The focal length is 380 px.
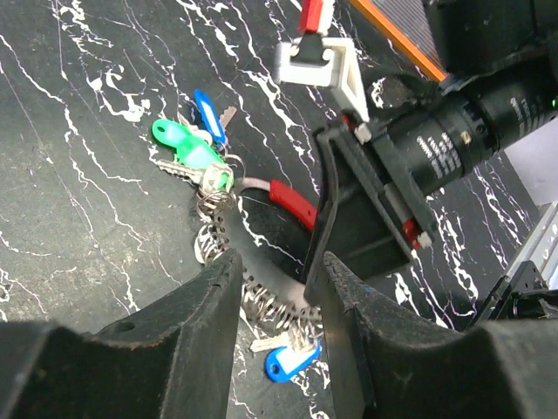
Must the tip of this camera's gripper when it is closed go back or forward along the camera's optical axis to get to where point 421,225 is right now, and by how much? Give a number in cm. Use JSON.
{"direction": "forward", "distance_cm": 7.9}

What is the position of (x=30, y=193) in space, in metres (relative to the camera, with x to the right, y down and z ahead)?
(-0.143, -0.009, 0.217)

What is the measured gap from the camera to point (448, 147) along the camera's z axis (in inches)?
8.89

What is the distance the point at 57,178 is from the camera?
8.94 inches

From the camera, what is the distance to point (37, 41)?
247mm

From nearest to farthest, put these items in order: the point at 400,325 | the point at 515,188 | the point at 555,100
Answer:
the point at 400,325 → the point at 555,100 → the point at 515,188

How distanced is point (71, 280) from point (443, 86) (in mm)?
249

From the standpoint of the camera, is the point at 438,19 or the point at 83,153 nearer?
the point at 438,19

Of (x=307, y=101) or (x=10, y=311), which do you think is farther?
(x=307, y=101)

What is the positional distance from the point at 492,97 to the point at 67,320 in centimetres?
27.3

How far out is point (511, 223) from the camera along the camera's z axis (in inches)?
20.73

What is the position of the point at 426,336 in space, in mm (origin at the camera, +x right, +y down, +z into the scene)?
(26, 23, 66)

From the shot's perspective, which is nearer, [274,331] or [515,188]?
[274,331]

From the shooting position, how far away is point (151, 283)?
9.33 inches

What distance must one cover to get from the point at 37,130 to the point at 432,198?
0.389m

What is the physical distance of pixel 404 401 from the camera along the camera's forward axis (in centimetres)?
5.3

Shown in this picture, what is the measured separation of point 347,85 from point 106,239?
17.2cm

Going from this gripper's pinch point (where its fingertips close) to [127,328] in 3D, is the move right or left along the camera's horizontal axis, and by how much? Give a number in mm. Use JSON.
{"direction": "left", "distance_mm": 29}

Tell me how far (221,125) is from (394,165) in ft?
0.481

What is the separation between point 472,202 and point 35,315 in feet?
1.585

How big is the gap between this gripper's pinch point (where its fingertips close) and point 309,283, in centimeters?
11.6

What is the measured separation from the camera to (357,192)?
22.7 cm

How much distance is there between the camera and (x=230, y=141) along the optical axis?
0.306 meters

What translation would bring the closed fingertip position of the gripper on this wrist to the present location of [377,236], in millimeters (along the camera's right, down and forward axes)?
(63, -2, 88)

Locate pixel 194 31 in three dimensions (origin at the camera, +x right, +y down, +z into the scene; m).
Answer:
(-0.072, -0.152, 0.323)

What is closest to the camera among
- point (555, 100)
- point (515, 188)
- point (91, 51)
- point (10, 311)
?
point (10, 311)

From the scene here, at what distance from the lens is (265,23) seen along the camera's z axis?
0.379 metres
